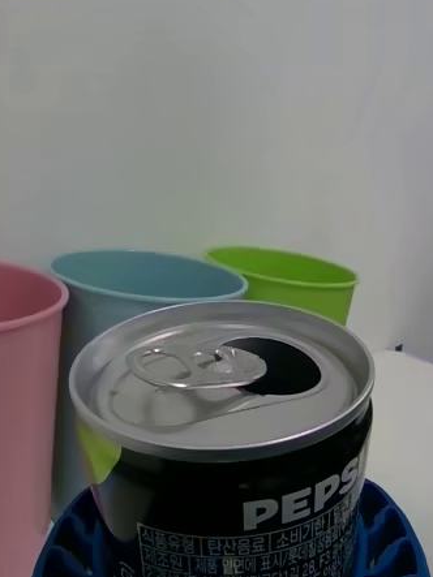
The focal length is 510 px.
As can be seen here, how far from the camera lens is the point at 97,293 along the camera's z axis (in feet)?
1.180

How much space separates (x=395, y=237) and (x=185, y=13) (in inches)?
21.76

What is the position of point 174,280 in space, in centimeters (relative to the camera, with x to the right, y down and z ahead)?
(-4.1, -0.7, 50.8)

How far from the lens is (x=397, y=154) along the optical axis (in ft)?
2.662

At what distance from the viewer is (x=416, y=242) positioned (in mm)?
954

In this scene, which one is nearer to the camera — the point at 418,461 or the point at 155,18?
the point at 155,18

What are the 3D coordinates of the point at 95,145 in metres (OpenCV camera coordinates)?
(-0.107, -0.127, 0.467)

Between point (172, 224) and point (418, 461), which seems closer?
point (172, 224)

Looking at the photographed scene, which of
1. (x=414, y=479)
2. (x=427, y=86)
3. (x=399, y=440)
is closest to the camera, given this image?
(x=414, y=479)

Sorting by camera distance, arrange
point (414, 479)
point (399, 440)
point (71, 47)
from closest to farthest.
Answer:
1. point (71, 47)
2. point (414, 479)
3. point (399, 440)

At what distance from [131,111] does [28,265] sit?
16.8 centimetres

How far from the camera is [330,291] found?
1.574 feet

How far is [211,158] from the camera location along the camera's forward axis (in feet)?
1.839

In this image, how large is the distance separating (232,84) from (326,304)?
0.255m

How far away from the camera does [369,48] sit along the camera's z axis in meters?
0.686

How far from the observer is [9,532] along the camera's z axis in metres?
0.319

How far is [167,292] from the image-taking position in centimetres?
51.0

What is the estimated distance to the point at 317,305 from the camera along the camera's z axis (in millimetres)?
480

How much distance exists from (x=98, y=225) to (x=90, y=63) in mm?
139

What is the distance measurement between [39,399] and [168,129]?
30.5 cm

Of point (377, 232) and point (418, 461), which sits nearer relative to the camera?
point (418, 461)

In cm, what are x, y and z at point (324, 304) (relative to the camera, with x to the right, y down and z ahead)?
(10.2, 1.5, 48.1)

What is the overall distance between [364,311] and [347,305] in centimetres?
41.1
